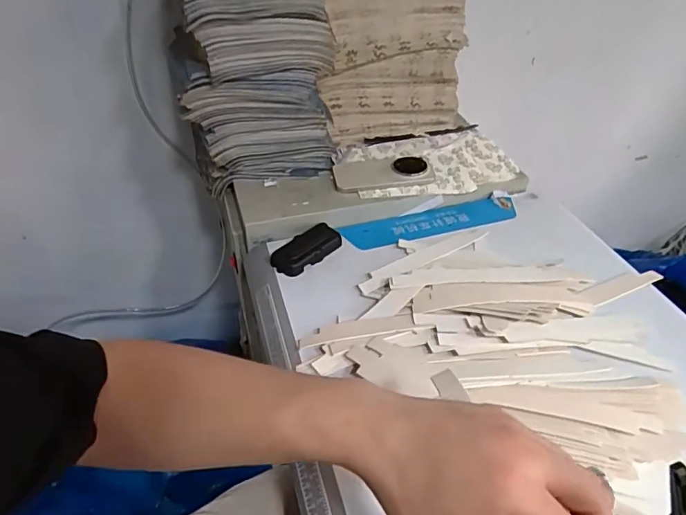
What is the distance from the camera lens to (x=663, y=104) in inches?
53.43

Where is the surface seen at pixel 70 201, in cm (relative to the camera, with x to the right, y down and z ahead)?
(-66.5, -13.6, 120.0)

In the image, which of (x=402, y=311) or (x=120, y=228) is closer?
(x=402, y=311)

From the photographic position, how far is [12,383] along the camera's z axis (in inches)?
10.94

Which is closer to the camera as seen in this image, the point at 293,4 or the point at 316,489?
the point at 316,489

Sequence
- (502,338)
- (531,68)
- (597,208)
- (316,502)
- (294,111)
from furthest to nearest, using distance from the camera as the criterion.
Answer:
(597,208) > (531,68) > (294,111) > (502,338) > (316,502)

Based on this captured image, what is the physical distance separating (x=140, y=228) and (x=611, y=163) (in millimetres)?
1343

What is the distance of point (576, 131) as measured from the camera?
4.544 ft

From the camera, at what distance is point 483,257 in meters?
0.711

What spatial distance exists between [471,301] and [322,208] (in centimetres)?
26.5

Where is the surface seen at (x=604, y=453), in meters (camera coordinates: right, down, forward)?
(0.248, 0.185, 0.466)

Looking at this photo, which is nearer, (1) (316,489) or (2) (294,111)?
(1) (316,489)

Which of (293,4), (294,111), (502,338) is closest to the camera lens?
(502,338)

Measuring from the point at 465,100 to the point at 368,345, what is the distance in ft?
2.712

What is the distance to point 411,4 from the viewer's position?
78.0 cm

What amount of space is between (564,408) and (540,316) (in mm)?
118

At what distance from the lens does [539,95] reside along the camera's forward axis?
124.7 centimetres

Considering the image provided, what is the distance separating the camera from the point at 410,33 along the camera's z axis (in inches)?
31.54

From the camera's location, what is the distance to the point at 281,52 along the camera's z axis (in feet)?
2.261

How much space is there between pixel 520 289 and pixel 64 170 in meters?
1.038

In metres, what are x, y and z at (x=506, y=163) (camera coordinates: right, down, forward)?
(0.282, -0.163, 0.848)

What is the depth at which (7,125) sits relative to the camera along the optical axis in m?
1.074

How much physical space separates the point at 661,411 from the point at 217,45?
671mm
